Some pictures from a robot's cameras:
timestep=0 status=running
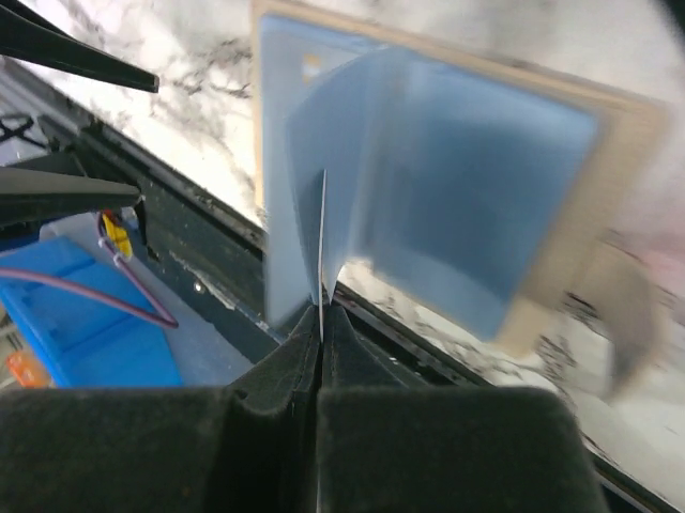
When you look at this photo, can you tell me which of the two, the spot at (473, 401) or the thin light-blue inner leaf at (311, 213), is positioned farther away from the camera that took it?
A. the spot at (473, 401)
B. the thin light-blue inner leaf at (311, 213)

B.

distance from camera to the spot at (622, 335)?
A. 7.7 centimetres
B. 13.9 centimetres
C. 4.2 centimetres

B.

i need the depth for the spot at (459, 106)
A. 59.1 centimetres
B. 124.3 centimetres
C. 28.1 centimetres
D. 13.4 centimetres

D.

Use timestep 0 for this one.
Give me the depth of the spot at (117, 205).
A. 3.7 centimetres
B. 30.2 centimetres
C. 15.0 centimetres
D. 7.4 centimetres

C.

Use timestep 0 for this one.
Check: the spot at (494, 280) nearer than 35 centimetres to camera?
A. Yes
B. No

A.

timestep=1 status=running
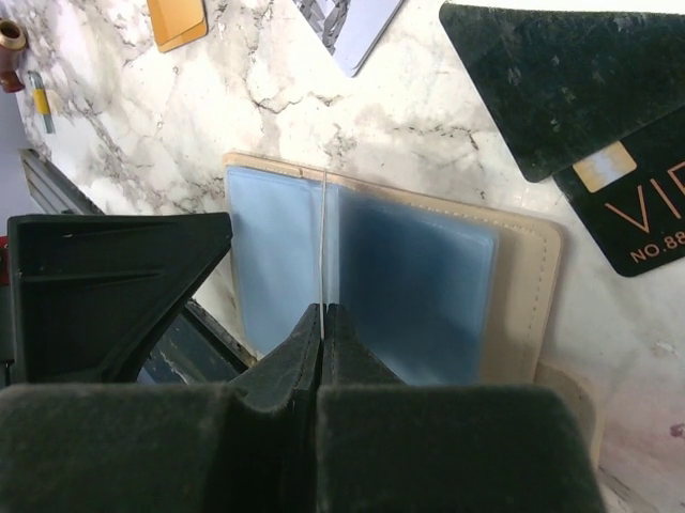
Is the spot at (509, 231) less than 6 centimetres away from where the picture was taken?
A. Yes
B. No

B.

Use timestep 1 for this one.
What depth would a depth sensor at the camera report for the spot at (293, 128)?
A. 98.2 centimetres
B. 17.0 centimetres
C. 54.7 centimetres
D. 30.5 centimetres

B.

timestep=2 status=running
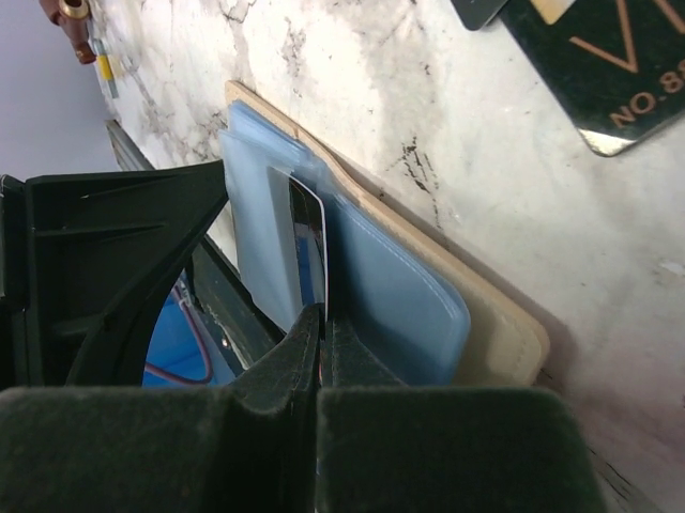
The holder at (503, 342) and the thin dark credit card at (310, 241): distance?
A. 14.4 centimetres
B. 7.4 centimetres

B.

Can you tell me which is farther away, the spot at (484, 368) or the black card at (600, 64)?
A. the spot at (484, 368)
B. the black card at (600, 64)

A.

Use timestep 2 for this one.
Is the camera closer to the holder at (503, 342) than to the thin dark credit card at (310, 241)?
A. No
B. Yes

B.

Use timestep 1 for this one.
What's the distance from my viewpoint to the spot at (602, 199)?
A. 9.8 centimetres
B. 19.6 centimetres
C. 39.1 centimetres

A.

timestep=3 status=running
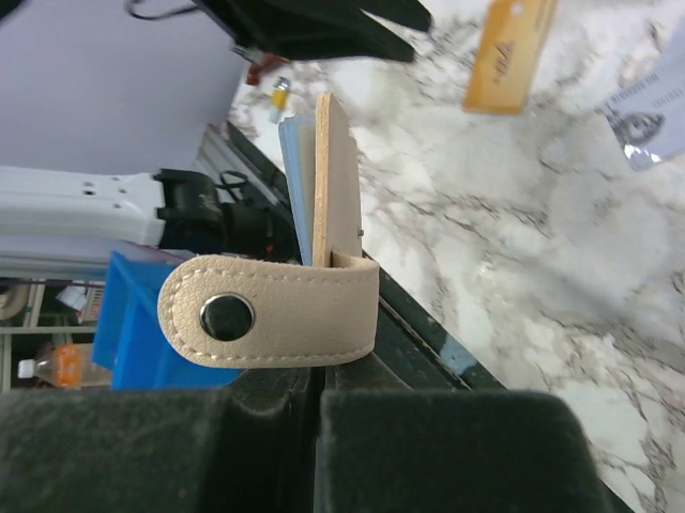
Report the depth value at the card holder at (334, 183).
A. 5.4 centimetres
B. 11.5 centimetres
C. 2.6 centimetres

B.

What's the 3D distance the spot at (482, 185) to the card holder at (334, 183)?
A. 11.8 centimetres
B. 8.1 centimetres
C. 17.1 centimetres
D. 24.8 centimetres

D.

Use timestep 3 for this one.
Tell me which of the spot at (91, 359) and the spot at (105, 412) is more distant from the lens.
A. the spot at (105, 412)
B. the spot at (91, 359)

B.

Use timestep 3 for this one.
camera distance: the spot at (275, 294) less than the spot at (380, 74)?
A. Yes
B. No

A.

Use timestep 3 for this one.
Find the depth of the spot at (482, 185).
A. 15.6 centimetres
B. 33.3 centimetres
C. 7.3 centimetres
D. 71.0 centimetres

B.

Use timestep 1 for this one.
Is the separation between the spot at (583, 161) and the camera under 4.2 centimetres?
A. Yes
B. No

B.

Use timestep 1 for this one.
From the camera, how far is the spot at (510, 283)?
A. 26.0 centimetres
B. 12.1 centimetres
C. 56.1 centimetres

B.

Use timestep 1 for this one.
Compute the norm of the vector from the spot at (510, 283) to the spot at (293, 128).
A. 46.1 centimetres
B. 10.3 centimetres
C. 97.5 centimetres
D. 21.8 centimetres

B.

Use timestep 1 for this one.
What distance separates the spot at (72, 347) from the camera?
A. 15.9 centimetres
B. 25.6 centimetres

A.

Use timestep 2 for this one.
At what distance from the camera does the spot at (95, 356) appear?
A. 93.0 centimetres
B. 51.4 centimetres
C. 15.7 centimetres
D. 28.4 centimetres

C.

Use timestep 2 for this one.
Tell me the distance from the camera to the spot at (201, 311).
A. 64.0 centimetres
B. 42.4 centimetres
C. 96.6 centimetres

B.

